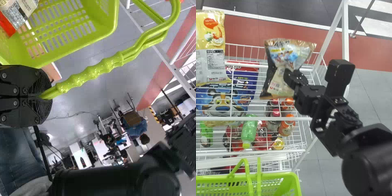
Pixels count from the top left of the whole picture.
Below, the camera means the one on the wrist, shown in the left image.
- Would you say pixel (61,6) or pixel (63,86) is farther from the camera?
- pixel (61,6)
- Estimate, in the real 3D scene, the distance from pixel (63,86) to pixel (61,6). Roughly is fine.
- 29 cm
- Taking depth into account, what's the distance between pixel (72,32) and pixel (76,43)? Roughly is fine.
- 4 cm
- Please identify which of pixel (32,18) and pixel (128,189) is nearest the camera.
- pixel (128,189)
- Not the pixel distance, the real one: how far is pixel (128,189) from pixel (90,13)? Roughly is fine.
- 36 cm
